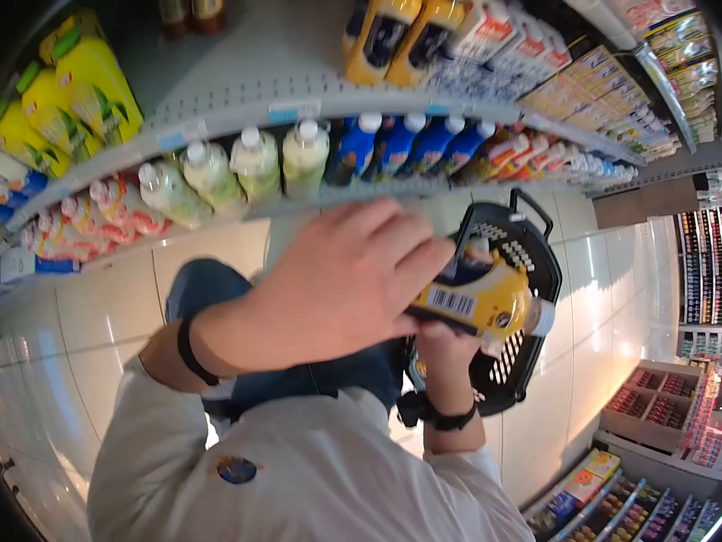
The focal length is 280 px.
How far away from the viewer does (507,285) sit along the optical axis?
18.2cm

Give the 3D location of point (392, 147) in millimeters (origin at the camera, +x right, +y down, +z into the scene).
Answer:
(63, -262, 546)

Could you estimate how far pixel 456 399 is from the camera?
0.287 metres

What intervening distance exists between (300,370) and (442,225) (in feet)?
2.536

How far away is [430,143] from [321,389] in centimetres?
55.9

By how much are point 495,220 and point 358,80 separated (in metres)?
0.450

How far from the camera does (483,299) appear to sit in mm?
180

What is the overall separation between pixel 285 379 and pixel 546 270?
2.292 ft

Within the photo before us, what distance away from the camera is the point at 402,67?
1.149 ft

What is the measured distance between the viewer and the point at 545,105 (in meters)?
0.441

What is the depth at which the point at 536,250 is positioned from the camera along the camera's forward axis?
25.37 inches

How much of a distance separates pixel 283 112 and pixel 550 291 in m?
0.755

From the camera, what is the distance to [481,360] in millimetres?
724

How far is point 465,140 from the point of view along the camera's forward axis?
566 millimetres

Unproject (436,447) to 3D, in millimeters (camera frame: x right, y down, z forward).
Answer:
(108, 258, 338)

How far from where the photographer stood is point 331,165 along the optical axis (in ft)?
1.982

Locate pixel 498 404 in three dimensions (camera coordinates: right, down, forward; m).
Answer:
(0.352, 0.343, 0.593)
